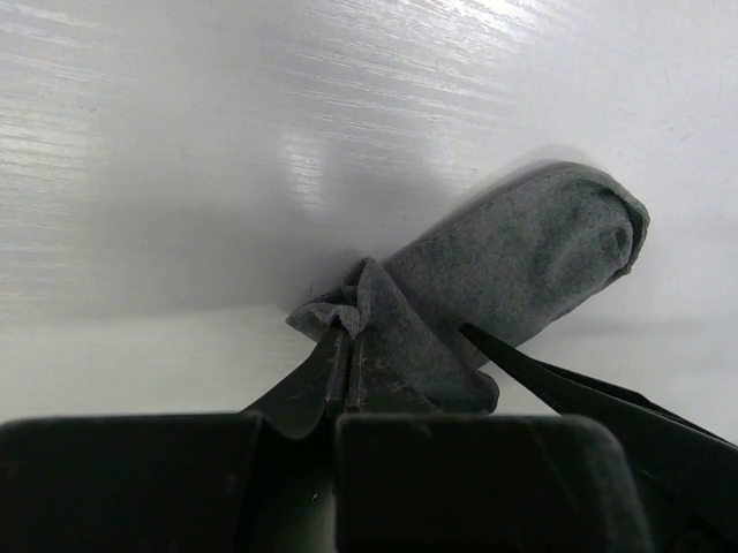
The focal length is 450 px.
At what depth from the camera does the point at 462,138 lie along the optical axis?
0.144m

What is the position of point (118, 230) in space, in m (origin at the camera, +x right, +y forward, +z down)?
(-0.071, 0.125, -0.014)

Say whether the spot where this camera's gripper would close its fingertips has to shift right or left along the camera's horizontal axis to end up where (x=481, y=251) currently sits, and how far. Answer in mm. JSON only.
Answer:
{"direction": "right", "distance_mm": 47}

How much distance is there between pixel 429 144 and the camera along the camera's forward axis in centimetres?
14.1

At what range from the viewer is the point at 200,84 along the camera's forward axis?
0.111m

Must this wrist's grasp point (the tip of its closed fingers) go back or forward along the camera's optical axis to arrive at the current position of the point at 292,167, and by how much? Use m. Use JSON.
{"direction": "back", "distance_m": 0.019}

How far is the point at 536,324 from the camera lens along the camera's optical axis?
7.86 inches

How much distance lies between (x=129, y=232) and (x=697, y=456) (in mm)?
158

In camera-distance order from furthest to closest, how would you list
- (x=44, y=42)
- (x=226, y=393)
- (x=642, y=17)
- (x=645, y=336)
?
(x=645, y=336), (x=226, y=393), (x=642, y=17), (x=44, y=42)

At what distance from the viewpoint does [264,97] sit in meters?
0.118

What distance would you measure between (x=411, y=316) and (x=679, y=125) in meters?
0.127

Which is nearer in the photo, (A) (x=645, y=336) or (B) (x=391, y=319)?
(B) (x=391, y=319)

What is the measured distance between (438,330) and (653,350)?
0.167 meters

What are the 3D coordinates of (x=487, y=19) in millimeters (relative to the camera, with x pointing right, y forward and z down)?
(32, 125, -74)

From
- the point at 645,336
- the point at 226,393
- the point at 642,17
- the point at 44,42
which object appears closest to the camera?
the point at 44,42

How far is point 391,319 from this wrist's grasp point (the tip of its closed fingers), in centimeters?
2.0

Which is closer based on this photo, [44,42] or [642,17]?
[44,42]

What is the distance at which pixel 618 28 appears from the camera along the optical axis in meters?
0.140

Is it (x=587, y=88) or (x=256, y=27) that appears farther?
(x=587, y=88)

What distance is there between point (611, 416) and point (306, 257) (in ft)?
0.341

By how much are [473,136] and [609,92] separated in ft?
0.171

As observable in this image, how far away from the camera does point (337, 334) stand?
0.129 m

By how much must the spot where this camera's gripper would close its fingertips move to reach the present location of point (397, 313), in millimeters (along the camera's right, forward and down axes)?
(15, 14, -5)

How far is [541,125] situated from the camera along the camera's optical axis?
0.495 ft

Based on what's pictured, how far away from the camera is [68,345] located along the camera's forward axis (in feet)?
0.457

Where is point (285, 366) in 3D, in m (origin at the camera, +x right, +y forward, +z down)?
(-0.034, 0.175, 0.033)

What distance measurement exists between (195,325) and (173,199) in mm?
45
